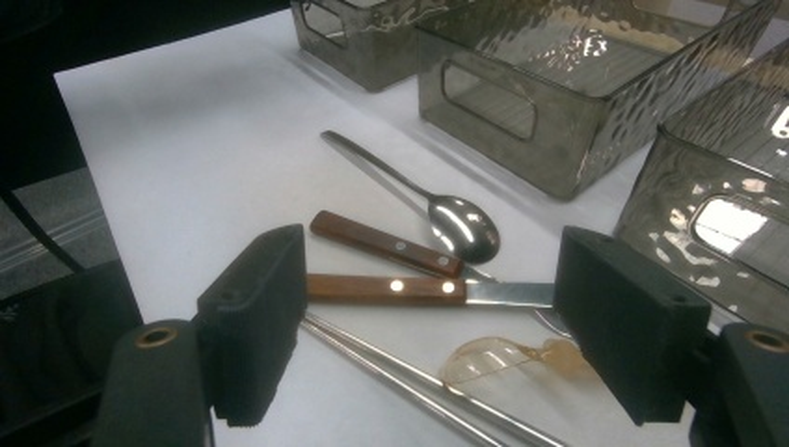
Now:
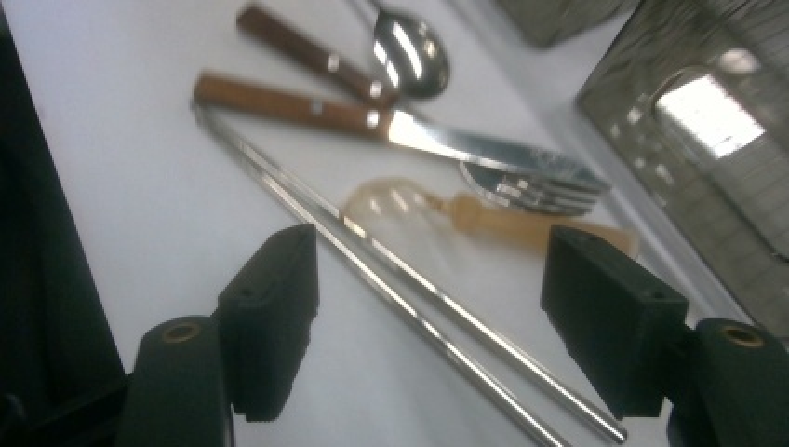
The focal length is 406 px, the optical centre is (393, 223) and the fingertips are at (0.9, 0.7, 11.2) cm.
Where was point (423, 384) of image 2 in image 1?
out of view
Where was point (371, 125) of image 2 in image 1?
[448, 292]
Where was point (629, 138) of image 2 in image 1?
[679, 260]
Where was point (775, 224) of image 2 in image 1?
out of view
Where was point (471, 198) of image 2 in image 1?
[562, 342]
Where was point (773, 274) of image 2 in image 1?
out of view
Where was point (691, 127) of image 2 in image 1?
[736, 240]
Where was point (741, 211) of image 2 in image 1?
out of view
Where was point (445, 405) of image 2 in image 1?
out of view
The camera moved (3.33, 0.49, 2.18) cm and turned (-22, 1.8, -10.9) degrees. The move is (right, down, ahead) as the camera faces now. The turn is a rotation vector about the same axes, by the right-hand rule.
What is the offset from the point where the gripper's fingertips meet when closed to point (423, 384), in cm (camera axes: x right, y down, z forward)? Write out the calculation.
In image 1: out of view, so can't triangulate
Depth by eye ≈ 16.2 cm
Right of the camera = (x - centre x) × depth / focal length = (423 - 393) × 16.2 / 406 = 1.2 cm
Down from the camera = (y - centre y) × depth / focal length = (384 - 223) × 16.2 / 406 = 6.4 cm
From the fingertips = (right, down, depth) - fingertips = (1.2, 6.4, 16.2) - (0.9, 0.7, 11.2) = (0.3, 5.7, 5.0) cm
Between the fingers? no
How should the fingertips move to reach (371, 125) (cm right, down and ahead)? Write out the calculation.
In image 1: (448, 292)
Lens distortion: small
With the camera's turn undone = (448, 292) rotated by (22, -1.8, 10.9) degrees = (436, 143)
Parallax in x = 436 - 371 = 65 px
Pixels from centre = 436 - 393 = 43 px
Depth = (focal length × move right - pixels from centre × move ahead) / parallax = (406 × 3.33 - 43 × 2.18) / 65 = (1351.98 - 93.74) / 65 = 1258.24 / 65 = 19.4 cm
Right of the camera = (x - centre x) × depth / focal length = (371 - 393) × 19.4 / 406 = -1.1 cm
Down from the camera = (y - centre y) × depth / focal length = (125 - 223) × 19.4 / 406 = -4.7 cm
From the fingertips = (right, down, depth) - fingertips = (-1.1, -4.7, 19.4) - (0.9, 0.7, 11.2) = (-2.0, -5.4, 8.2) cm
Between the fingers? no
